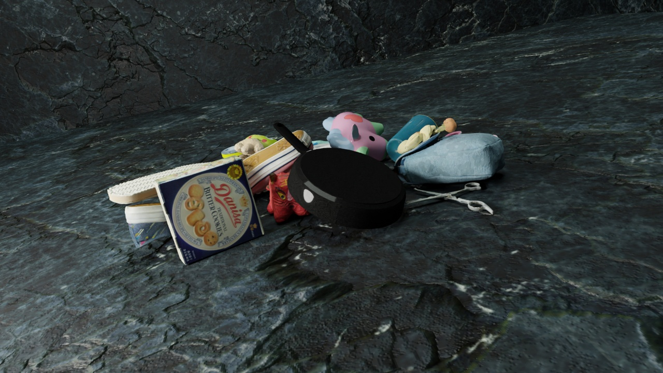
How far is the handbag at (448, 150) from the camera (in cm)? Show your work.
Edge pixels: (386, 150), (503, 145)
True span across the line of sight: about 21.5 cm
Span in the image = sqrt((503 - 386)^2 + (150 - 145)^2) = 117 px
Focal length: about 480 px
Depth = focal length * true span / span in the image = 480 * 21.5 / 117 = 88.2 cm
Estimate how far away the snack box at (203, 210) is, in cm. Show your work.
Edge pixels: (167, 224), (253, 197)
True span across the line of sight: about 15.2 cm
Span in the image = sqrt((253 - 167)^2 + (224 - 197)^2) = 90 px
Depth = focal length * true span / span in the image = 480 * 15.2 / 90 = 81.1 cm
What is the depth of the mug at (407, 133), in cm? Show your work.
Edge pixels: (391, 160), (433, 119)
True span across the line of sight: about 13.1 cm
Span in the image = sqrt((433 - 391)^2 + (160 - 119)^2) = 59 px
Depth = focal length * true span / span in the image = 480 * 13.1 / 59 = 106.6 cm
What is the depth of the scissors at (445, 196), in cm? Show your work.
Edge pixels: (406, 202), (493, 212)
True span across the line of sight: about 14.8 cm
Span in the image = sqrt((493 - 406)^2 + (212 - 202)^2) = 88 px
Depth = focal length * true span / span in the image = 480 * 14.8 / 88 = 80.7 cm
